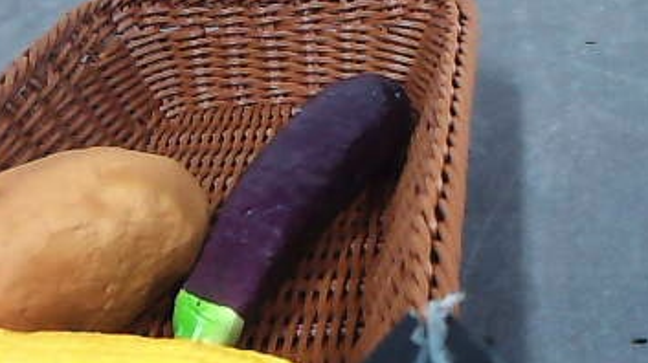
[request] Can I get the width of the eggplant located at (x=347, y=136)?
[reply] 37 mm
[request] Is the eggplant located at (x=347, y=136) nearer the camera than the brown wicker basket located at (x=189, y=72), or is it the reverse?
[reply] the eggplant
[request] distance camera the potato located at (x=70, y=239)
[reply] 251 mm
